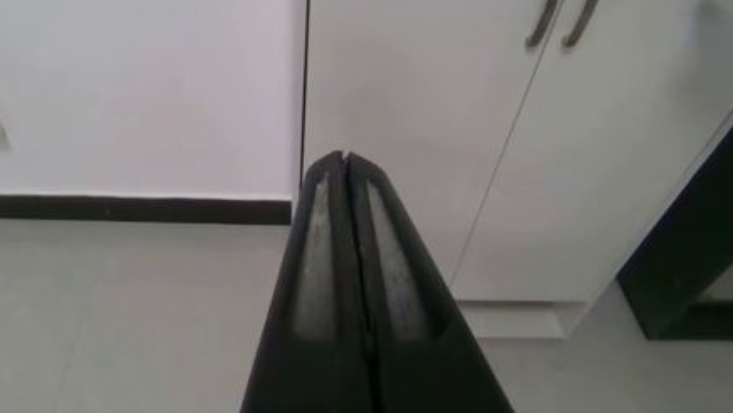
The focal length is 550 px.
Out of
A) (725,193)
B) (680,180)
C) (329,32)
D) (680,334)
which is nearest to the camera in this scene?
(329,32)

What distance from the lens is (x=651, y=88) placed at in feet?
2.432

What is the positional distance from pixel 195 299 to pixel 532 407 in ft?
2.395

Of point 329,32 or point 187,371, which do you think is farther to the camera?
point 187,371

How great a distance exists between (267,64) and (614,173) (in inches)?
23.99

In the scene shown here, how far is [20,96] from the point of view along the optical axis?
1.006 meters

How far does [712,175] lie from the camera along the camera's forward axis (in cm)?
108.6

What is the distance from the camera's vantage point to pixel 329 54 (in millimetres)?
638

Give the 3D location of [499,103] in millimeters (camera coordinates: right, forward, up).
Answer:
(167, 733, 134)

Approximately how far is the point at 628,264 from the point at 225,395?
92.7 cm

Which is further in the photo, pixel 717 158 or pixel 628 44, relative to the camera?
pixel 717 158

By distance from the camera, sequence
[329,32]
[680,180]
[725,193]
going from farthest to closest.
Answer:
[725,193]
[680,180]
[329,32]

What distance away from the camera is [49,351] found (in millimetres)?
1056

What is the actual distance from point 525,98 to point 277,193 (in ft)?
2.232

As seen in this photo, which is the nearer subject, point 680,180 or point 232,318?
point 680,180

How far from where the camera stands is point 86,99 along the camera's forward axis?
102.8 centimetres

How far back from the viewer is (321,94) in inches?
26.80

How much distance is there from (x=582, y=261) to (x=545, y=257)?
7.0 cm

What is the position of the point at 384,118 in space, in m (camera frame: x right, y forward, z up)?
(0.020, 0.725, 0.115)

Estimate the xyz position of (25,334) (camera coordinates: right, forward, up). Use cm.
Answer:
(-71.1, 107.1, -26.9)

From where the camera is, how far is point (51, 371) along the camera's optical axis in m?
1.032

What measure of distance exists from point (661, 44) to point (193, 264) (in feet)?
3.196

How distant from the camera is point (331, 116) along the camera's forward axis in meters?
0.709
